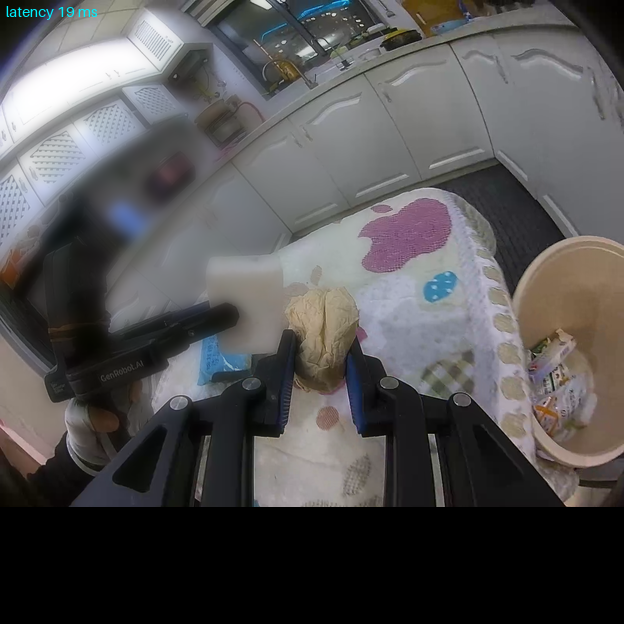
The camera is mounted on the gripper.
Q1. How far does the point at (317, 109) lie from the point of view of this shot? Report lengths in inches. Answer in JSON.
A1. {"estimate_in": 38.8}

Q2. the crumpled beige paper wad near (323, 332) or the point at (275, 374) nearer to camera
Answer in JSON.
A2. {"estimate": "point at (275, 374)"}

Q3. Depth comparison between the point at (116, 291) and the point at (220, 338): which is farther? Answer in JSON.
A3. {"estimate": "point at (116, 291)"}

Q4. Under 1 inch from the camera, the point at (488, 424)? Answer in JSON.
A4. {"estimate": false}

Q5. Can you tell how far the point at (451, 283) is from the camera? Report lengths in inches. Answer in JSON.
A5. {"estimate_in": 7.4}

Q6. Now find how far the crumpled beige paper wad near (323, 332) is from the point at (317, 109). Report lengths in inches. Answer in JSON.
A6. {"estimate_in": 48.3}

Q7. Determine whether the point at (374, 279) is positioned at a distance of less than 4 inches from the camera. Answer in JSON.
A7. {"estimate": false}

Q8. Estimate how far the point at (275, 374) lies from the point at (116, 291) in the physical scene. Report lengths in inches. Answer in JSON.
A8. {"estimate_in": 35.0}

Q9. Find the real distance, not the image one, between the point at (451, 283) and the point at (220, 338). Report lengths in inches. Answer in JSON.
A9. {"estimate_in": 8.1}

